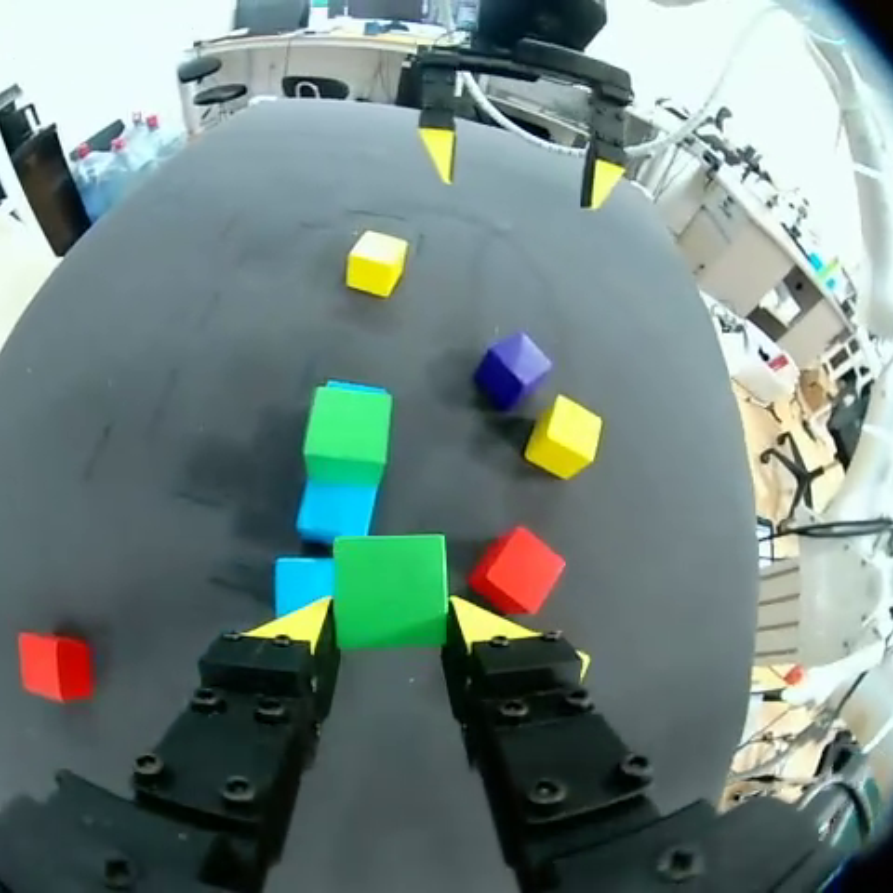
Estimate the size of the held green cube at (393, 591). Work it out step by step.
Physical span: about 3.0 cm
Endpoints: (333, 594), (446, 589)
Apparent span = sqrt((446 - 333)^2 + (594 - 589)^2) = 113 px
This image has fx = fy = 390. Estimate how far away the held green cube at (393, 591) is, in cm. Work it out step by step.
Distance = focal length * physical span / apparent span = 390 * 3.0 / 113 = 10.4 cm
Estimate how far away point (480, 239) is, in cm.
30.0
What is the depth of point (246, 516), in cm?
18.9
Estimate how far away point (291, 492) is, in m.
0.20
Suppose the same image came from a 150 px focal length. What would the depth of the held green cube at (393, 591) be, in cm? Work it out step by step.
Distance = focal length * physical span / apparent span = 150 * 3.0 / 113 = 4.0 cm
